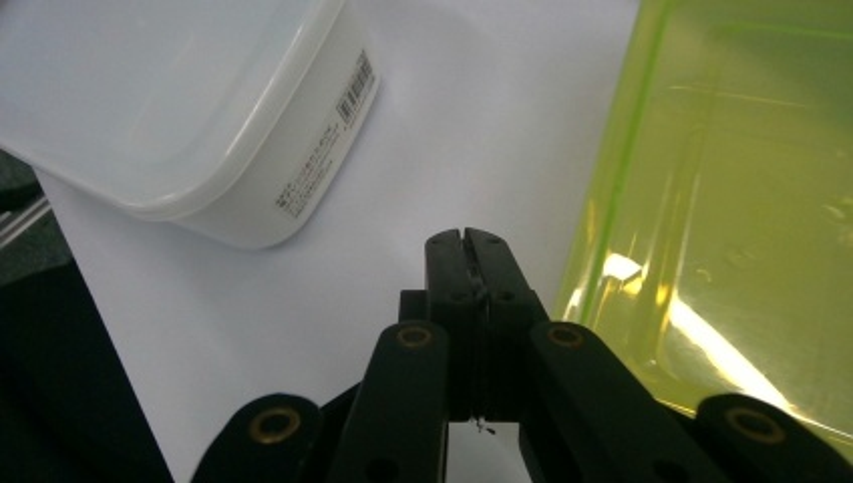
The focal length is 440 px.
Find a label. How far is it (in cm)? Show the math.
Position in the image: (326, 153)
Endpoints: (288, 214), (371, 71)
Span in the image = sqrt((371 - 288)^2 + (214 - 71)^2) = 165 px
Actual span ≈ 6.5 cm
Distance = focal length * actual span / span in the image = 440 * 6.5 / 165 = 17.3 cm
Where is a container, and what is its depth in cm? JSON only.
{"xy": [709, 280], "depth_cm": 14.6}
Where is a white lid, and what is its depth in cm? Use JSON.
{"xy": [149, 85], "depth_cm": 13.3}
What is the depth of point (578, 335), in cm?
7.5
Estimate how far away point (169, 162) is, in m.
0.124
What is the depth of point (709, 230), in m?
0.150
